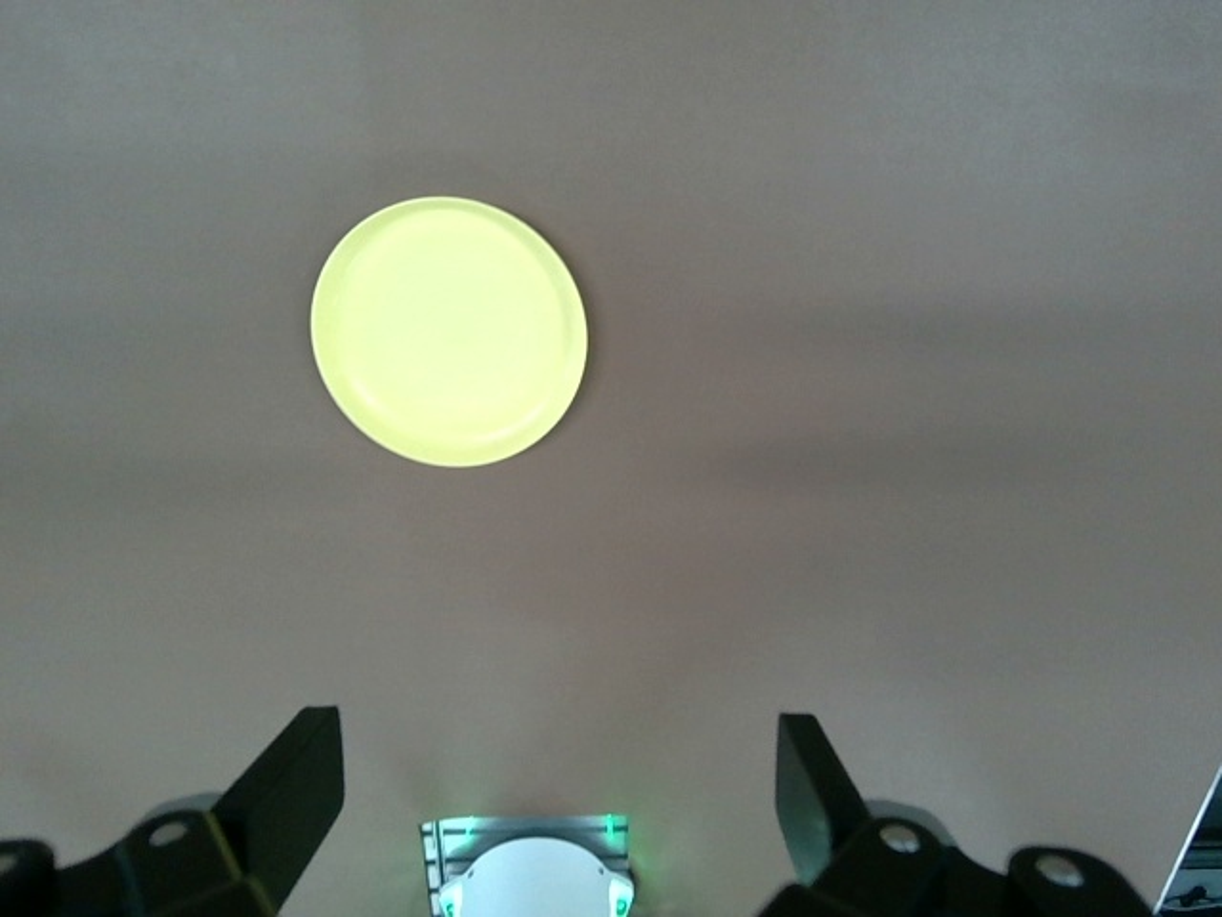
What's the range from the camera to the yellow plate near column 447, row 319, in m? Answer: 0.510 m
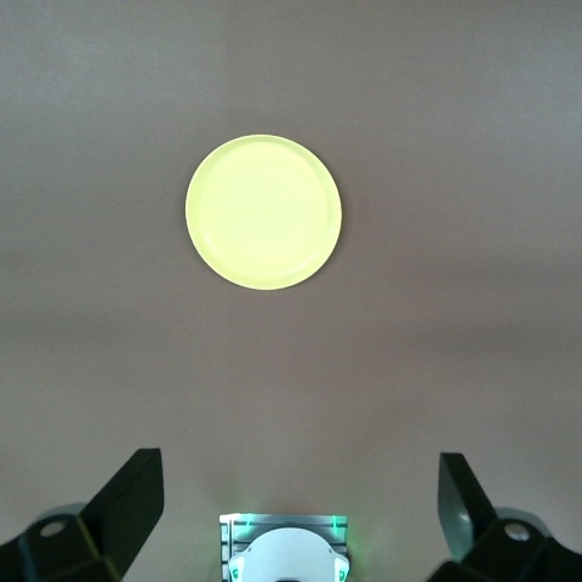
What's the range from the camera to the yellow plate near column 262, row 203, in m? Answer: 0.569 m
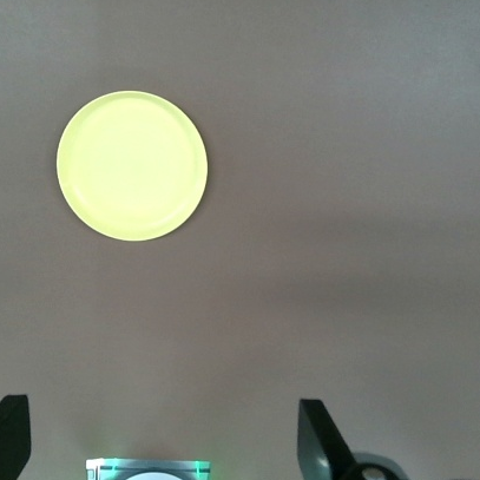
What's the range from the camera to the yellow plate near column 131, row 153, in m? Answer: 0.571 m
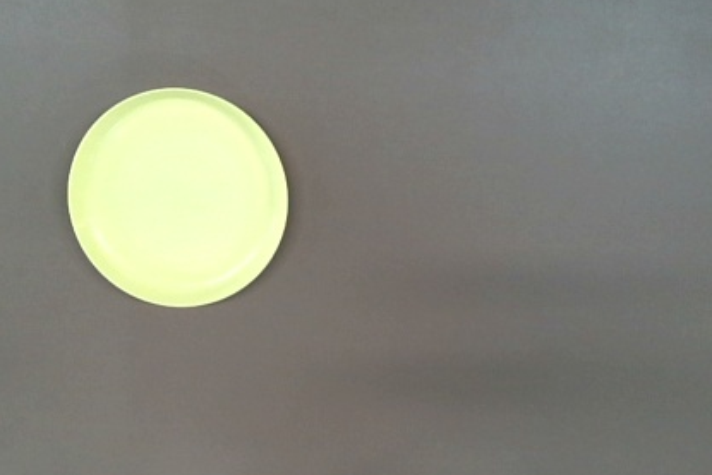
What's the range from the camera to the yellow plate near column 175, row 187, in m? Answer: 0.570 m
